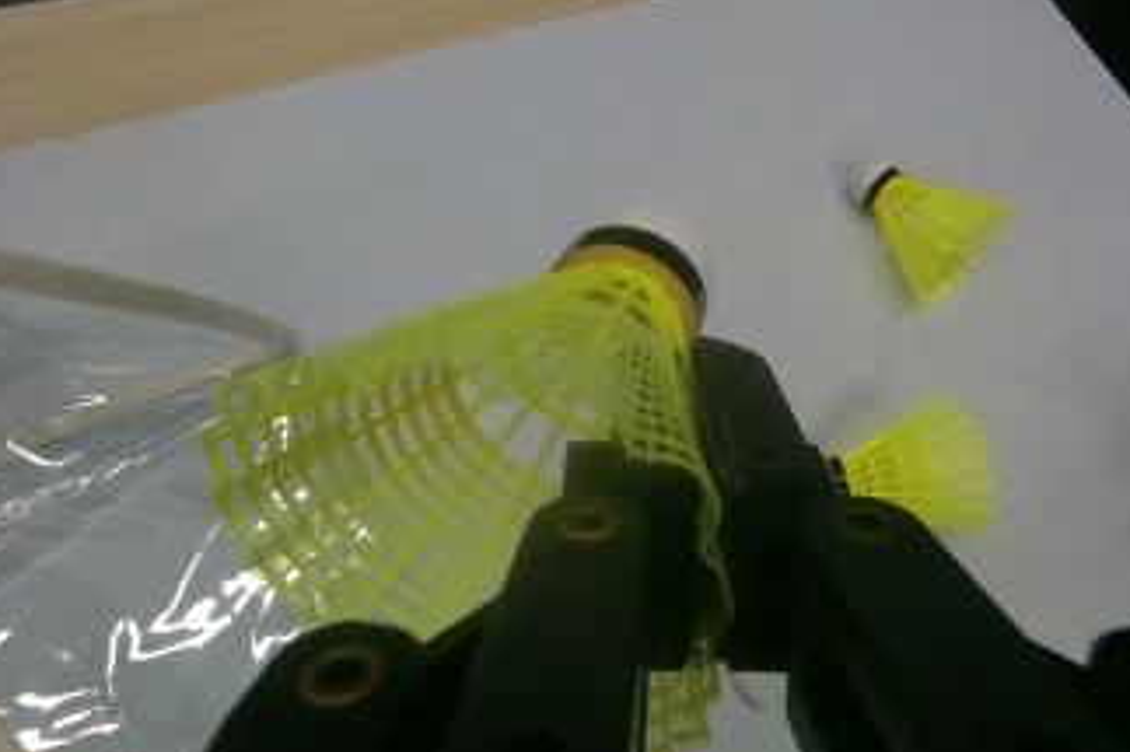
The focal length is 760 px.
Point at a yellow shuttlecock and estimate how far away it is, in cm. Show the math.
Location: (921, 466)
Endpoints: (892, 428), (954, 530)
Apparent size = sqrt((954 - 892)^2 + (530 - 428)^2) = 119 px
Physical size ≈ 5.1 cm
Distance = focal length * physical size / apparent size = 760 * 5.1 / 119 = 32.6 cm
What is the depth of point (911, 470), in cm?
32.7
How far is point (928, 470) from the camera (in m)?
0.324
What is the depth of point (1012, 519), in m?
0.377
